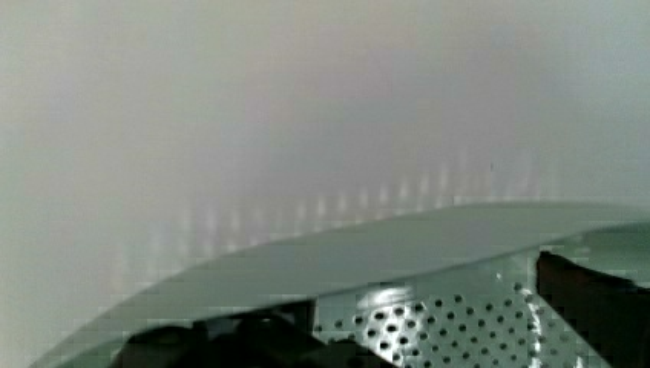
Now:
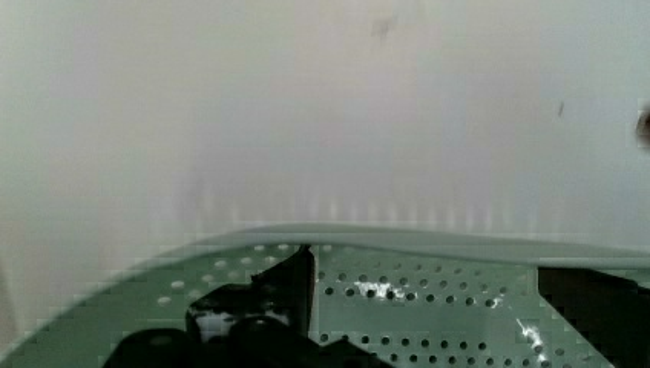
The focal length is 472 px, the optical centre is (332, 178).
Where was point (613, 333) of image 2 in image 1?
on the gripper
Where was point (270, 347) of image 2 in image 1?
on the gripper
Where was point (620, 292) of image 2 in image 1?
on the gripper
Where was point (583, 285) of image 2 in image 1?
on the gripper
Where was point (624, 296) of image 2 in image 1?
on the gripper
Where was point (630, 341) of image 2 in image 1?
on the gripper
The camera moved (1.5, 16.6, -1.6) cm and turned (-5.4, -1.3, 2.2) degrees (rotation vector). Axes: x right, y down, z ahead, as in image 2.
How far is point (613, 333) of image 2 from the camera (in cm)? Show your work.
In image 1: it moves with the camera, so can't triangulate
Estimated depth ≈ 12.9 cm
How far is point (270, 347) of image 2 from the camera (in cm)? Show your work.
In image 1: it moves with the camera, so can't triangulate
Estimated depth ≈ 9.4 cm
